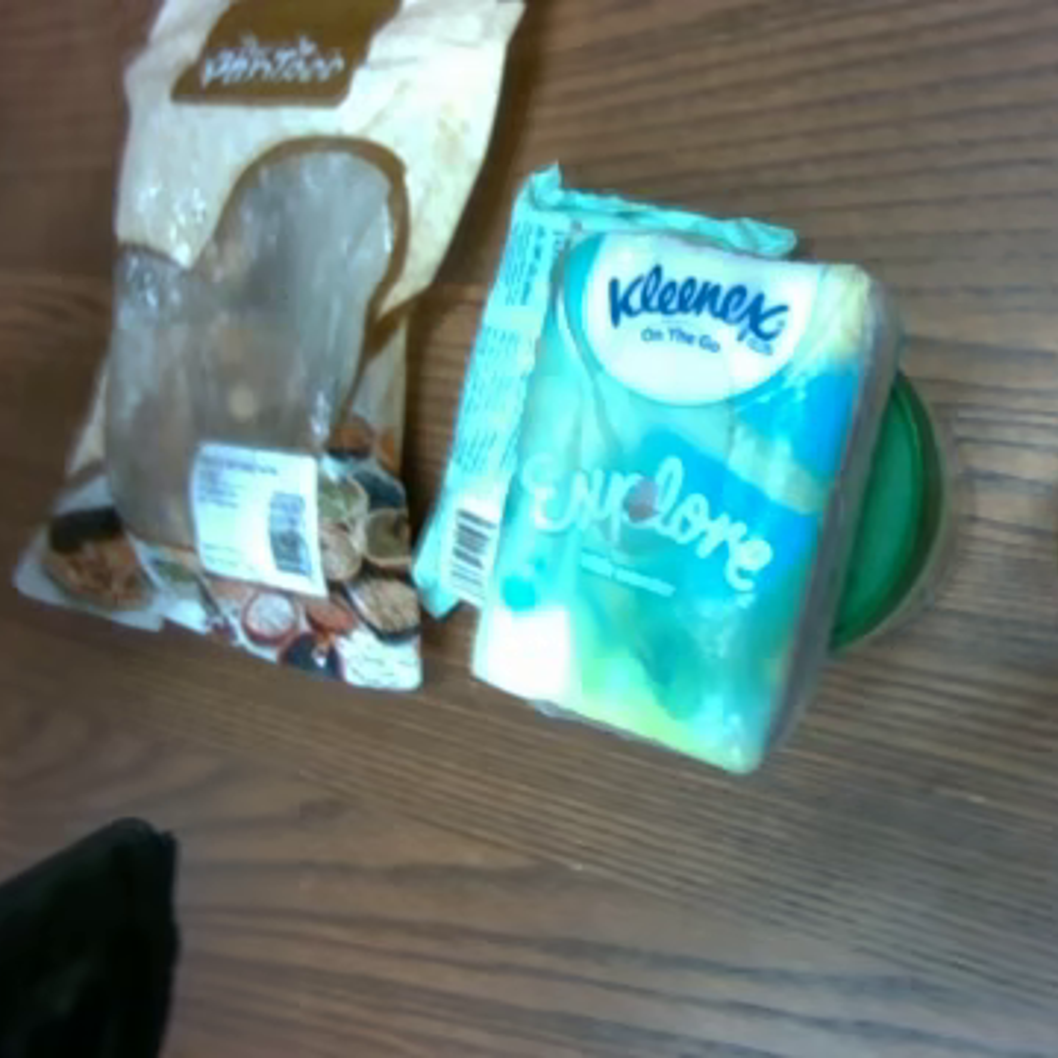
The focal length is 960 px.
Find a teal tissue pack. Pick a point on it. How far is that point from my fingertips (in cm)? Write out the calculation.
Where the fingertips would meet: pixel (665, 875), depth ~ 9.5 cm
Teal tissue pack: pixel (718, 351), depth ~ 13.9 cm
Forward = object depth - fingertip depth = 13.9 - 9.5 = 4.4 cm
Right of the fingertips ~ 0.8 cm
Down from the fingertips ~ -6.0 cm
Straight-line distance = sqrt(forward**2 + right**2 + down**2) = sqrt(4.4**2 + 0.8**2 + (-6.0)**2) = 7.5 cm
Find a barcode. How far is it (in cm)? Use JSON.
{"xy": [286, 504], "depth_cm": 26.3}
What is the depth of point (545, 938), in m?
0.27
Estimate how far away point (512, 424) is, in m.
0.25
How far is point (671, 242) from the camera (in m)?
0.14
